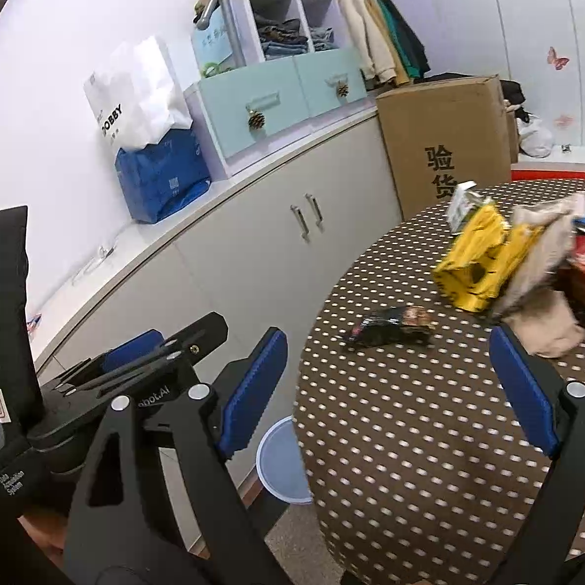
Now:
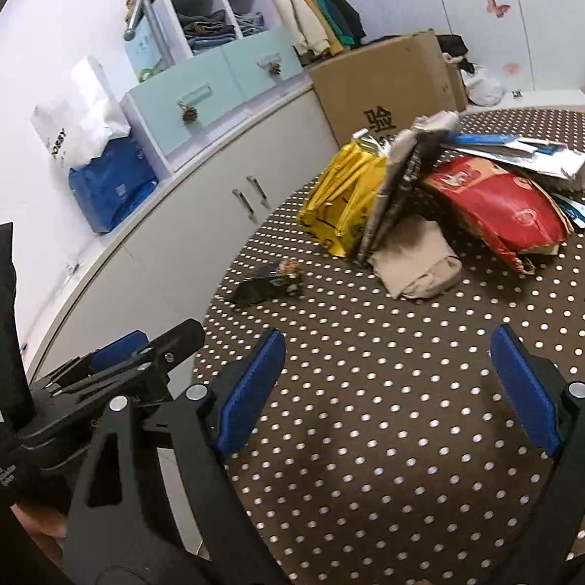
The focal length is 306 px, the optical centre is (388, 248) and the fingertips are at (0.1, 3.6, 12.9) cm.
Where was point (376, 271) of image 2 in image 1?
[512, 330]
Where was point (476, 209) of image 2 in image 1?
out of view
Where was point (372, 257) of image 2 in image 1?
[510, 318]
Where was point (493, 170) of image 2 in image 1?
out of view
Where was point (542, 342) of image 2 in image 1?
out of view
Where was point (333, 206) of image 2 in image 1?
[474, 264]
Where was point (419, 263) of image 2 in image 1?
[553, 327]
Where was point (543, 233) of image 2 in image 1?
out of view
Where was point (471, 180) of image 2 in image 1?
out of view
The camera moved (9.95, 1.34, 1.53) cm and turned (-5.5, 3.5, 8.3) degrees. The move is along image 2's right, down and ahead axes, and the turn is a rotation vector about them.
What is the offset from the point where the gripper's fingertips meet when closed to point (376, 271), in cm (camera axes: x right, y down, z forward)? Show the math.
Same point in image 1: (512, 330)
Lens distortion: too large to triangulate
Estimated depth ~ 21.4 cm
Right of the camera = (x - centre x) * depth / focal length = (376 - 388) * 21.4 / 306 = -0.8 cm
Down from the camera = (y - centre y) * depth / focal length = (271 - 248) * 21.4 / 306 = 1.6 cm
From the fingertips = (right, down, depth) - fingertips = (-0.8, 1.6, 21.4) - (0.1, 3.6, 12.9) = (-0.9, -2.0, 8.5) cm
Is that point where the fingertips would close? no
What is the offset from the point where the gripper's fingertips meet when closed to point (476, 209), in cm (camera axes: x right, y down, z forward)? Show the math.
Same point in image 1: out of view, so can't triangulate
Estimated depth ~ 17.4 cm
Right of the camera ~ 5.2 cm
Down from the camera ~ -2.3 cm
From the fingertips = (right, down, depth) - fingertips = (5.2, -2.3, 17.4) - (0.1, 3.6, 12.9) = (5.1, -5.9, 4.5) cm
Is that point where the fingertips would close? no
